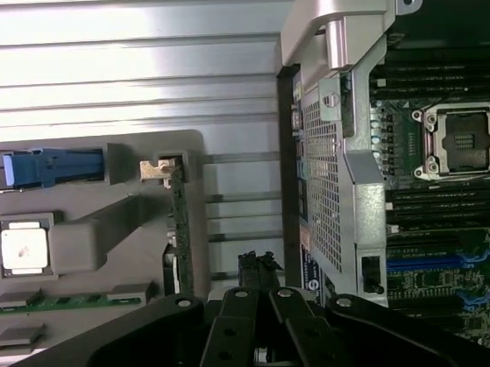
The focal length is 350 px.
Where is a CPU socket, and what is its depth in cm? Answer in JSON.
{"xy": [465, 134], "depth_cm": 33.0}
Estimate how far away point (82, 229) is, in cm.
20.0
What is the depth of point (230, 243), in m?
0.351
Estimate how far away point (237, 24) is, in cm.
34.2
